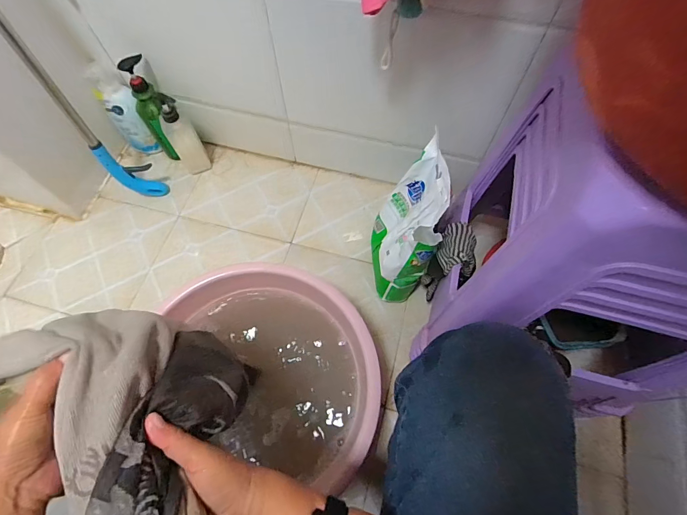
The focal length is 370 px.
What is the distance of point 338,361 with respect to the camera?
65.4 centimetres

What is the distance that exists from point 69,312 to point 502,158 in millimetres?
933

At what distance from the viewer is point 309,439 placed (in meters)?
0.60

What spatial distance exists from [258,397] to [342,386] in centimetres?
14.7

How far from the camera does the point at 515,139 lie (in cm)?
51.8

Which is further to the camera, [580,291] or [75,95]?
[75,95]

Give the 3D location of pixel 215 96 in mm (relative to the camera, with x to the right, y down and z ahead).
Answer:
(-306, -385, 879)

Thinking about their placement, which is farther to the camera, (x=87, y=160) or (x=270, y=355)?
(x=87, y=160)

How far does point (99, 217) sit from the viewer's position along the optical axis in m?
0.93

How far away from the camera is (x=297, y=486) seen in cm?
33.0

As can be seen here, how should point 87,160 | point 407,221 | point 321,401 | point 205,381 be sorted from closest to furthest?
point 205,381, point 321,401, point 407,221, point 87,160

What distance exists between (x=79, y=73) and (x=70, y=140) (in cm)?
15.2

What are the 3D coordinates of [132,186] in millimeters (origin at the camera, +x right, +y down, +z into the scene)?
(-529, -177, 921)

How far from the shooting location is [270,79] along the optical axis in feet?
2.64

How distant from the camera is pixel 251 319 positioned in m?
0.69

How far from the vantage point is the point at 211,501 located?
0.31 metres

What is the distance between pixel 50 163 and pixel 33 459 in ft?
2.66

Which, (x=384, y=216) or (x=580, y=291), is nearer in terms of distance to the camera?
(x=580, y=291)

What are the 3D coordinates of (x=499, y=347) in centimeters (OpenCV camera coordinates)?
(16.2, 9.3, 38.1)

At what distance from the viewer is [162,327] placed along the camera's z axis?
363 millimetres

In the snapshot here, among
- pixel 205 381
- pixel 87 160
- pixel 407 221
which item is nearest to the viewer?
pixel 205 381

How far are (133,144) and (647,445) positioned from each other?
1311mm

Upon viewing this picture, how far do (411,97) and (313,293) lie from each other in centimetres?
43.5
